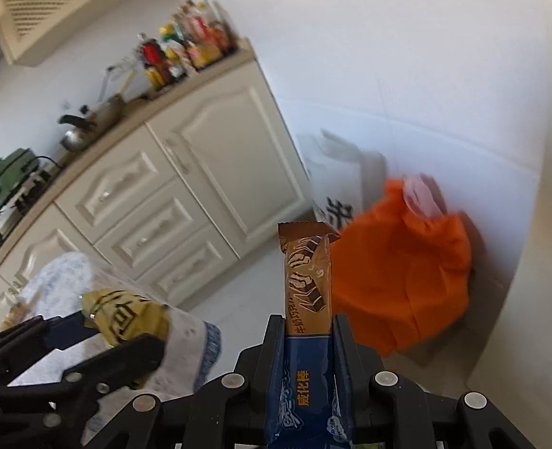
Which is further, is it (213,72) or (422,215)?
(213,72)

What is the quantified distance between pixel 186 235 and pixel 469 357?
101.5cm

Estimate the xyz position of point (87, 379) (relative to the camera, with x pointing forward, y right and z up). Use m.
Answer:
(0.095, -0.083, -0.063)

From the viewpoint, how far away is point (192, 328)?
444 mm

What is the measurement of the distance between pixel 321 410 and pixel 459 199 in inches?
20.76

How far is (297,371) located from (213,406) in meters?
0.040

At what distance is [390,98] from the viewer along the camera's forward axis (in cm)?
49.5

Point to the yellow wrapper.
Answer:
(131, 321)

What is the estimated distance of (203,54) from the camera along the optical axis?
84.1cm

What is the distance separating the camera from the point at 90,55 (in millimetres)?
1001

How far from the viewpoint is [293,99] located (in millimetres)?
842

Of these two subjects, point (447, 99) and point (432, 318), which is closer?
point (447, 99)

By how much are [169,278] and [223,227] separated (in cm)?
29.2

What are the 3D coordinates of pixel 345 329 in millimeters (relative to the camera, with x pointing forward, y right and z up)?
(101, 25, -38)

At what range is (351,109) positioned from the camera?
630 millimetres

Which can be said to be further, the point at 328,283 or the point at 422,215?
the point at 422,215

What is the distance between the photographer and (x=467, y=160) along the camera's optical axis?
41.3 centimetres

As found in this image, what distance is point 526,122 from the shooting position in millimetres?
266
